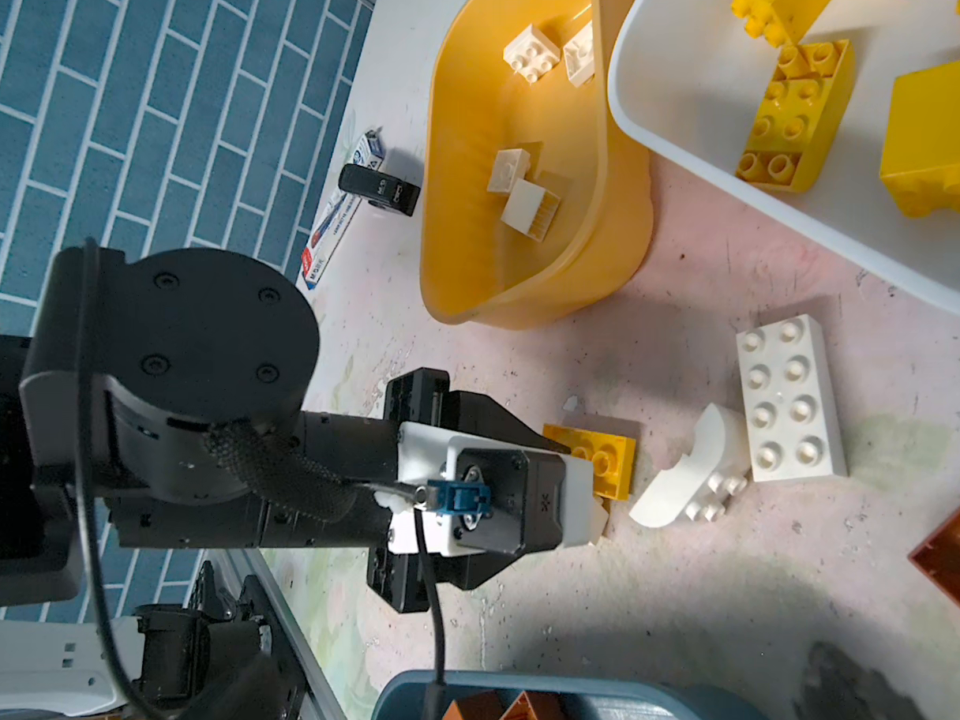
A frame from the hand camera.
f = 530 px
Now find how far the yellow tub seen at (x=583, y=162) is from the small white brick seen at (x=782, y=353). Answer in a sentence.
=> Taking depth into account, the small white brick seen at (x=782, y=353) and the yellow tub seen at (x=583, y=162) are 20.2 centimeters apart.
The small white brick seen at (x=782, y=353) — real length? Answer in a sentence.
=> The span of the small white brick seen at (x=782, y=353) along its longest direction is 6.2 centimeters.
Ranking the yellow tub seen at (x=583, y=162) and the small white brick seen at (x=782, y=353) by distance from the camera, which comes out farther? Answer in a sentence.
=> In terms of distance to the camera, between the yellow tub seen at (x=583, y=162) and the small white brick seen at (x=782, y=353) the larger belongs to the yellow tub.
